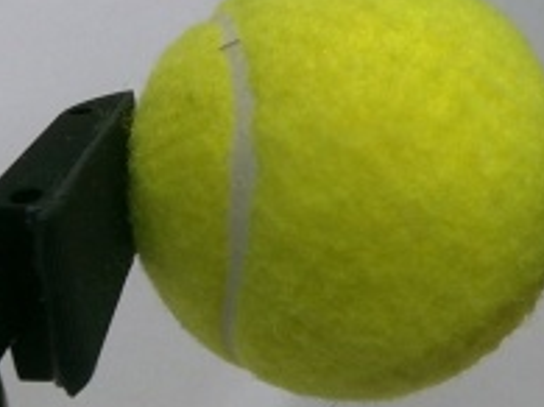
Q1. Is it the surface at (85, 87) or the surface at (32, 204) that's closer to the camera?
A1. The surface at (32, 204).

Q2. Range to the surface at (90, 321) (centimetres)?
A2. 8.7 cm.

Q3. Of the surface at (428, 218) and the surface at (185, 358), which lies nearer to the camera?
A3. The surface at (428, 218).

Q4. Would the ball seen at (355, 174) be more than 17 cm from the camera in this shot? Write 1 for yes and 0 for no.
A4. 0

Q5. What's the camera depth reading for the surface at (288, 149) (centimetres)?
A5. 7.9 cm.

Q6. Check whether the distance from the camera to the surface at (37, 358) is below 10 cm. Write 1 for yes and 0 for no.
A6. 1

